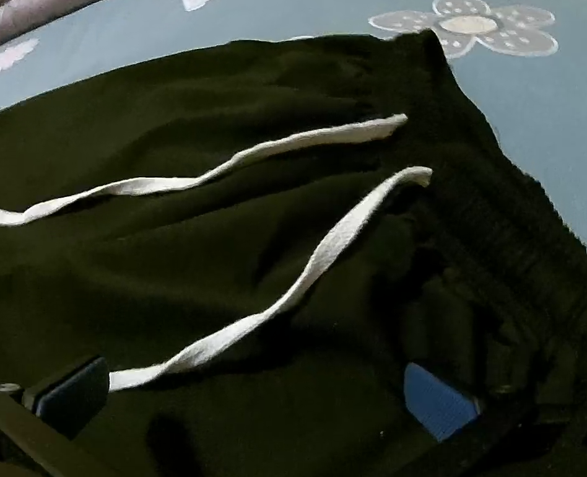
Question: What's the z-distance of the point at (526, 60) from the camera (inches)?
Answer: 11.0 inches

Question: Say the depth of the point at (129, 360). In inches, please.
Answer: 6.8 inches

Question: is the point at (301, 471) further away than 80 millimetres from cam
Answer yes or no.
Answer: yes

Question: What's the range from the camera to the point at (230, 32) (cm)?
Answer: 41.8 centimetres

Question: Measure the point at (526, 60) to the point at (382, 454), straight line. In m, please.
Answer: 0.283 metres

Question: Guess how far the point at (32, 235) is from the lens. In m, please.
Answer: 0.246 metres

